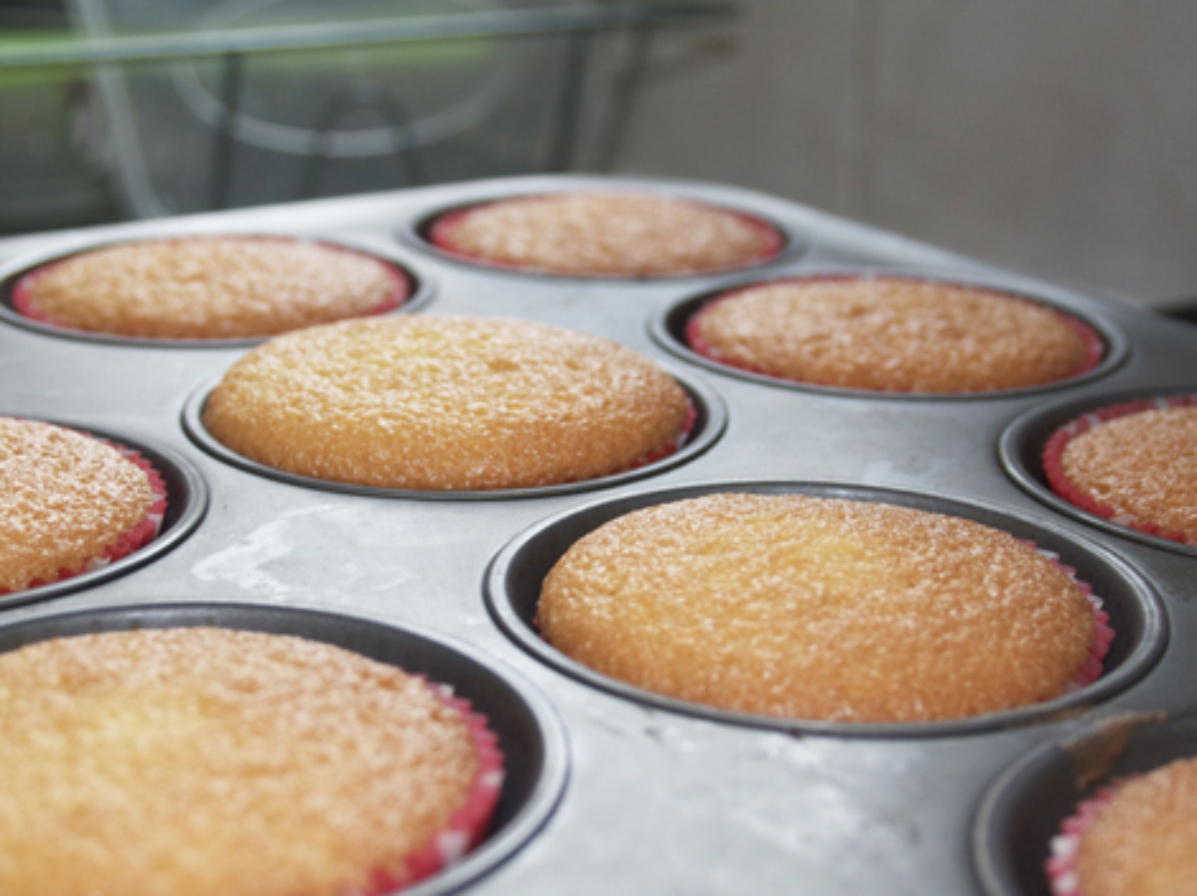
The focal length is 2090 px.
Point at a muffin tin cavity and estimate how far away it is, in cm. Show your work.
Pixel: (1063, 543)
Edge pixels: (487, 579), (1165, 630)
Apparent size = √((1165 - 487)² + (630 - 579)²) = 680 px
True size ≈ 7.7 cm
Distance = focal length × true size / apparent size = 2090 × 7.7 / 680 = 23.7 cm
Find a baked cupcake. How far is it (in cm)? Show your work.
Pixel: (823, 612)
Edge pixels: (543, 591), (1109, 632)
Apparent size = √((1109 - 543)² + (632 - 591)²) = 567 px
True size ≈ 6.1 cm
Distance = focal length × true size / apparent size = 2090 × 6.1 / 567 = 22.5 cm
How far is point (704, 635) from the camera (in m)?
0.221
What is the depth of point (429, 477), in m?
0.261
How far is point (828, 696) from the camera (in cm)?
21.3
